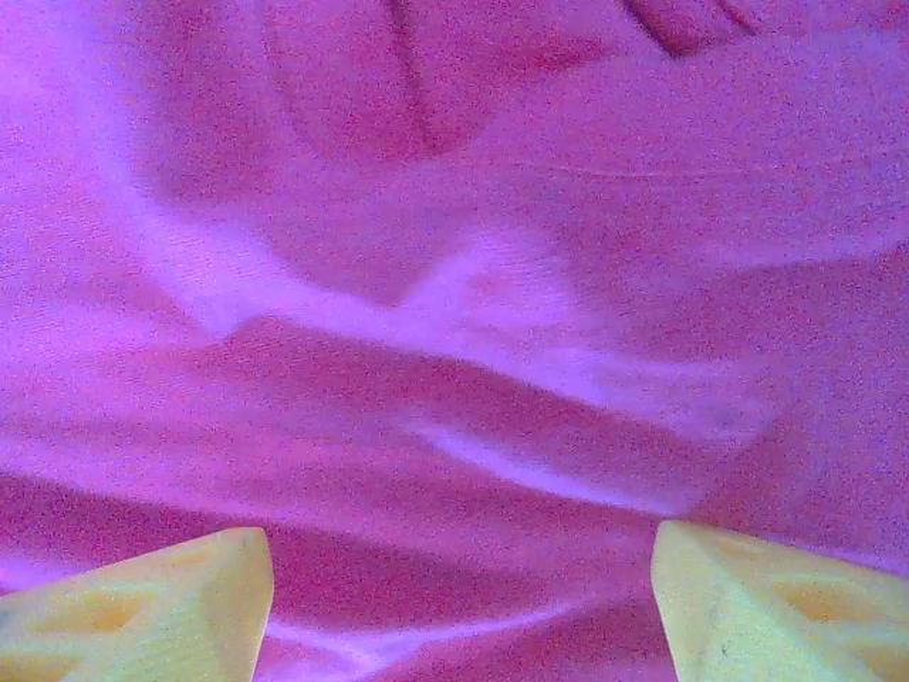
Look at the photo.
<question>how far is the red fabric at pixel (343, 333) away from the gripper tips</question>
<answer>roughly 4.4 cm</answer>
